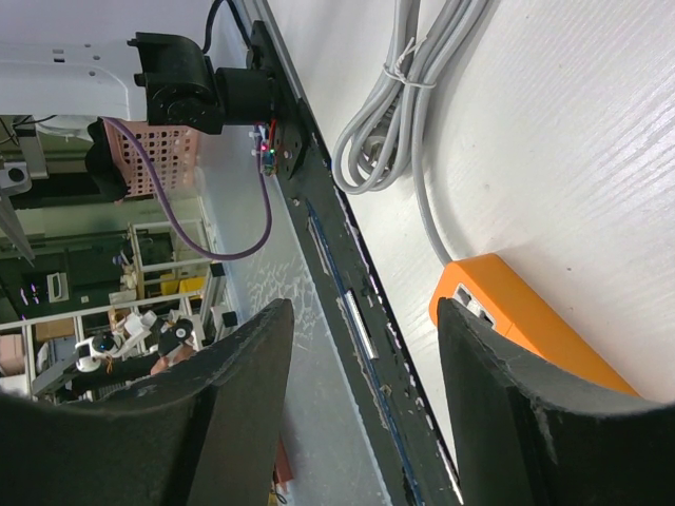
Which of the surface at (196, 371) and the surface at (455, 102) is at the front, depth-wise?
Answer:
the surface at (196, 371)
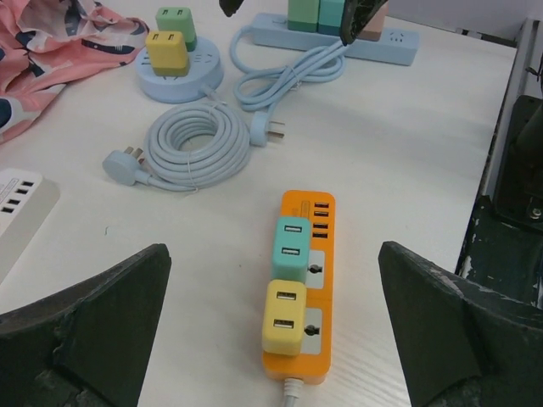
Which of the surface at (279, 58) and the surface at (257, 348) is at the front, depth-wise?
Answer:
the surface at (257, 348)
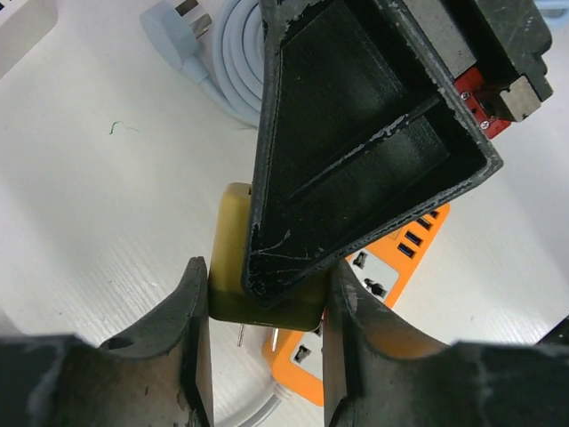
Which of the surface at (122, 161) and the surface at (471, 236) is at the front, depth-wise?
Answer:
the surface at (122, 161)
